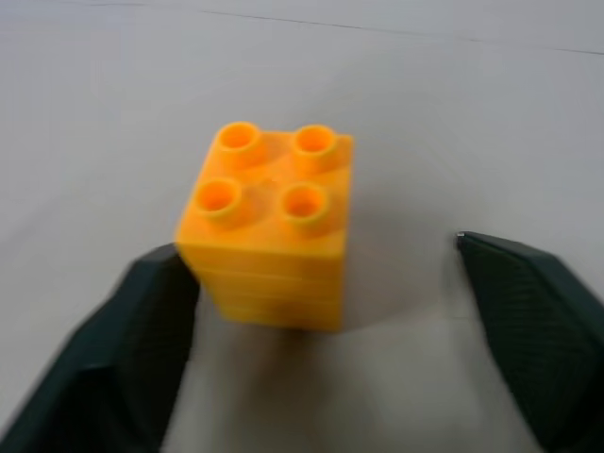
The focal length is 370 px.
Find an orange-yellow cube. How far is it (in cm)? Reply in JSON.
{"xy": [268, 227], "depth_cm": 6.9}
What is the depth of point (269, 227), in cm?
6.9
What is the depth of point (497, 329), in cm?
7.8
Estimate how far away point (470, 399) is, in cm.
8.3
